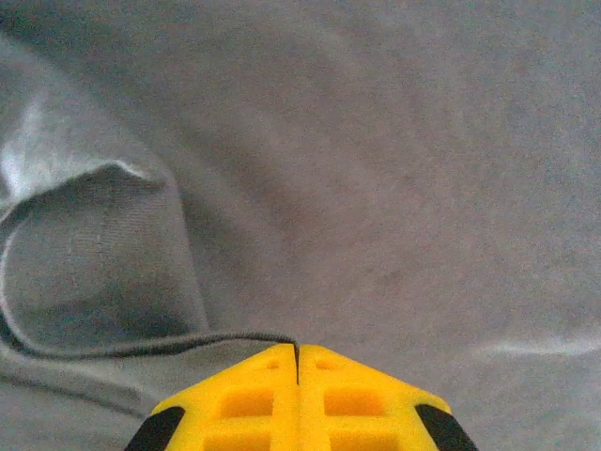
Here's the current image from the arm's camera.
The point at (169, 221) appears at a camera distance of 0.11 m.
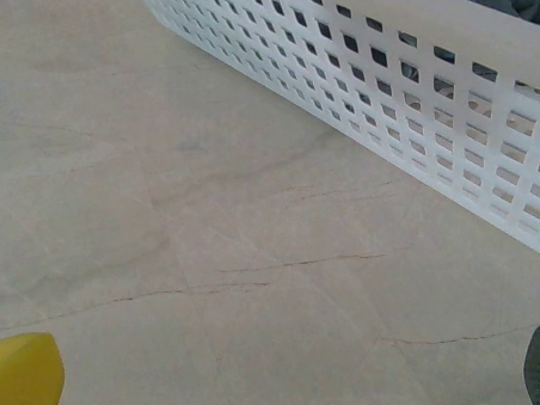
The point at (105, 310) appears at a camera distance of 0.18 m.
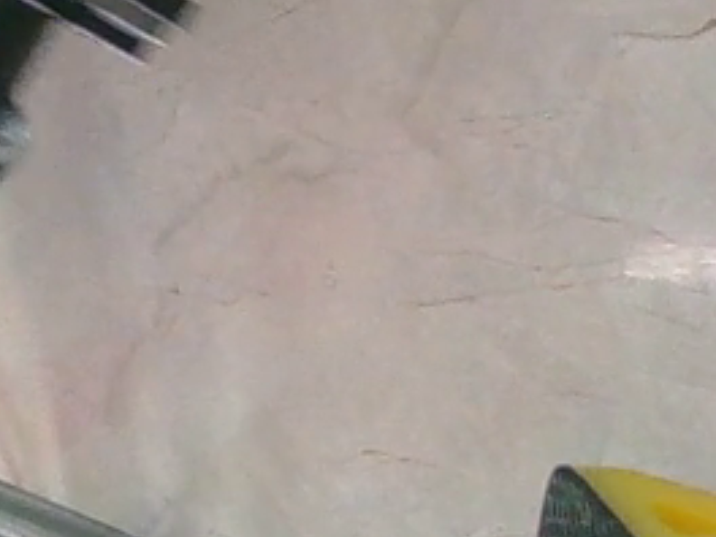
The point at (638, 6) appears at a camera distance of 0.25 m.
